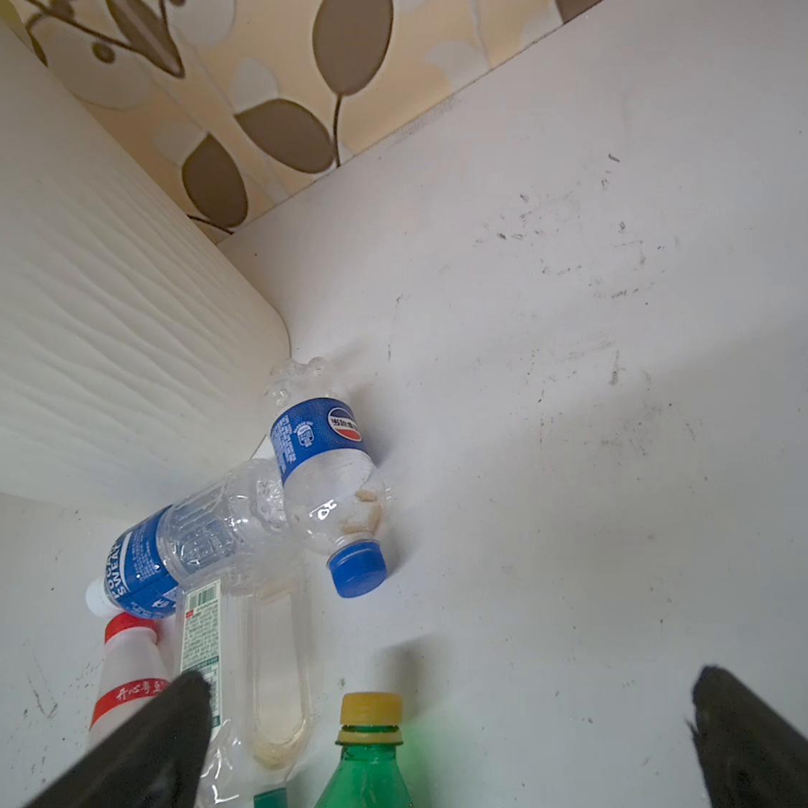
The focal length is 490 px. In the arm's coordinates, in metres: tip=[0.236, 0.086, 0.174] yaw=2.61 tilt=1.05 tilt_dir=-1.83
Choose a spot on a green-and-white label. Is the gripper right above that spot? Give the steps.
Green-and-white label: at (203, 600)
Going straight down, the gripper lands at: (605, 717)
Error right in the image ≈ -0.208 m
Error up in the image ≈ 0.054 m
Image right, in the arm's axes = (cos(yaw), sin(yaw)) = (cos(2.61), sin(2.61)) = (-0.862, 0.507)
Image up, in the arm's axes = (-sin(yaw), cos(yaw)) = (-0.507, -0.862)
Move = error right · image right + error up · image up = -0.208 · (-0.862, 0.507) + 0.054 · (-0.507, -0.862) = (0.152, -0.152) m
Target = tip + move = (0.236, 0.086) + (0.152, -0.152) = (0.388, -0.066) m
Distance to move = √(0.152² + (-0.152)²) = 0.215 m
Lined up (within 0.02 m)? 0.215 ≥ 0.02, so no
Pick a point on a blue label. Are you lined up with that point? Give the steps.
Blue label: at (318, 428)
Going straight down, the gripper lands at: (605, 717)
Error right in the image ≈ -0.142 m
Error up in the image ≈ 0.147 m
Image right, in the arm's axes = (cos(yaw), sin(yaw)) = (cos(2.61), sin(2.61)) = (-0.862, 0.507)
Image up, in the arm's axes = (-sin(yaw), cos(yaw)) = (-0.507, -0.862)
Move = error right · image right + error up · image up = -0.142 · (-0.862, 0.507) + 0.147 · (-0.507, -0.862) = (0.048, -0.199) m
Target = tip + move = (0.236, 0.086) + (0.048, -0.199) = (0.284, -0.113) m
Distance to move = √(0.048² + (-0.199)²) = 0.205 m
Lined up (within 0.02 m)? 0.205 ≥ 0.02, so no
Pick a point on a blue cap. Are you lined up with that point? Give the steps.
Blue cap: at (357, 567)
Going straight down, the gripper lands at: (605, 717)
Error right in the image ≈ -0.119 m
Error up in the image ≈ 0.068 m
Image right, in the arm's axes = (cos(yaw), sin(yaw)) = (cos(2.61), sin(2.61)) = (-0.862, 0.507)
Image up, in the arm's axes = (-sin(yaw), cos(yaw)) = (-0.507, -0.862)
Move = error right · image right + error up · image up = -0.119 · (-0.862, 0.507) + 0.068 · (-0.507, -0.862) = (0.068, -0.119) m
Target = tip + move = (0.236, 0.086) + (0.068, -0.119) = (0.304, -0.033) m
Distance to move = √(0.068² + (-0.119)²) = 0.137 m
Lined up (within 0.02 m)? 0.137 ≥ 0.02, so no
